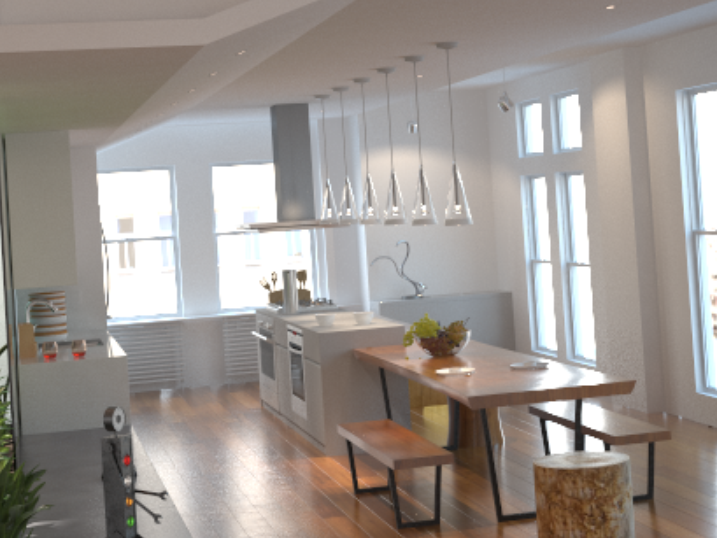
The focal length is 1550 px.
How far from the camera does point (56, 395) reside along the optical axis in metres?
9.96

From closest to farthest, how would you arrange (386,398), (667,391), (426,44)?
(426,44)
(386,398)
(667,391)

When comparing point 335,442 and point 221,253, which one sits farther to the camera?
point 221,253

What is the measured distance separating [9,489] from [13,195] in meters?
3.76

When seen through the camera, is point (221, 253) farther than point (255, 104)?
Yes

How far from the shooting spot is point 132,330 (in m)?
15.1

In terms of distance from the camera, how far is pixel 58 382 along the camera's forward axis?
32.7 ft

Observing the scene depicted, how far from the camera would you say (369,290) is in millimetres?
15029

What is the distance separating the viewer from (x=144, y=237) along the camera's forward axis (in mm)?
15247

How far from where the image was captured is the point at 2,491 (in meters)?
6.21

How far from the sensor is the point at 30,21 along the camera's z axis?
526cm

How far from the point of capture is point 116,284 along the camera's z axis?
15165 mm

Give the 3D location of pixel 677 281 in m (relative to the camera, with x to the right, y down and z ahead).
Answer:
(2.28, 0.09, 11.06)

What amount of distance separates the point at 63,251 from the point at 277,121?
317cm

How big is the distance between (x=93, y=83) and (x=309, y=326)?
477 cm

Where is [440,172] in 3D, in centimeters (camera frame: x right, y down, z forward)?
(81, -94, 1514)

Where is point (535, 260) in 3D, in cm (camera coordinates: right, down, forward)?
(163, -8, 1432)

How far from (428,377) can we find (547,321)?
5.69m

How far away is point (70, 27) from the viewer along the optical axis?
16.9 ft

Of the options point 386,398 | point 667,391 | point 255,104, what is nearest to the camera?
point 386,398

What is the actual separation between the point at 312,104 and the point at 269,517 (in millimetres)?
5060

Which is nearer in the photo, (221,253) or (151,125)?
(151,125)

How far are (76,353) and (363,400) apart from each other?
1.94 metres
